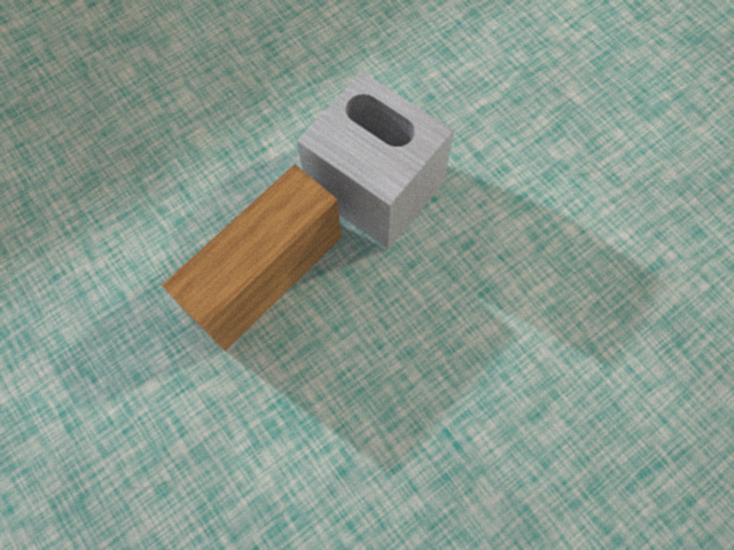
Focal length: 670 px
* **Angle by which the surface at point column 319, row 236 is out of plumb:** 0°
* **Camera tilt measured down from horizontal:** 69°
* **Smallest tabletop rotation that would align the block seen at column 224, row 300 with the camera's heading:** 45°
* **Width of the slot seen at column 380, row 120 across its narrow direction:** 1.9 centimetres
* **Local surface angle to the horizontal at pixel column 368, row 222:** 90°
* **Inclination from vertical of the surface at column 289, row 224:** 90°
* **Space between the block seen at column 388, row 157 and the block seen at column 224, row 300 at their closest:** 0.8 centimetres
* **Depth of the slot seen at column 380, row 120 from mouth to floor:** 3.3 centimetres
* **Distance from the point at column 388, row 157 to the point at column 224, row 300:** 11.0 centimetres
